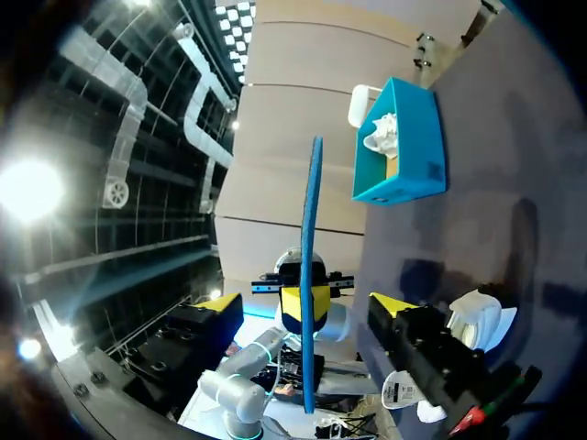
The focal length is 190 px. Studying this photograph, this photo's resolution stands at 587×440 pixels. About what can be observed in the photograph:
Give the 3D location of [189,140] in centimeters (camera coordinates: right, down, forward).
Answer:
(-282.1, -204.2, 370.7)

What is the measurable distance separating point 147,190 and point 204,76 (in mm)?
3014

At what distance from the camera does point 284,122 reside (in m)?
1.714

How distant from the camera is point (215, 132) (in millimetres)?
4707

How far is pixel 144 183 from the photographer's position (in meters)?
2.923

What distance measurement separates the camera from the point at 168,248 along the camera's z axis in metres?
4.052

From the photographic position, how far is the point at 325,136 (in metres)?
1.759

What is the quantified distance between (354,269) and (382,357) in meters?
1.368

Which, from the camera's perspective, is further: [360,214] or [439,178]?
[360,214]

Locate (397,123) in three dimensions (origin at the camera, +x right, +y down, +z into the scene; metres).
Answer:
(0.204, -0.229, 0.355)

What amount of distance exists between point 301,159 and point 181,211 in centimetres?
419.1

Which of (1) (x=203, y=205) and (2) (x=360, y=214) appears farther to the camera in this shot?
(1) (x=203, y=205)

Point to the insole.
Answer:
[312,230]

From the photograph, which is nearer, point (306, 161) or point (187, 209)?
point (306, 161)

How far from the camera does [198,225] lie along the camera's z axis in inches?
202.94

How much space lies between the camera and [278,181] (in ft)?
5.897

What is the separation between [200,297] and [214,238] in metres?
1.978

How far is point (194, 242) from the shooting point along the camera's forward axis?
200.03 inches
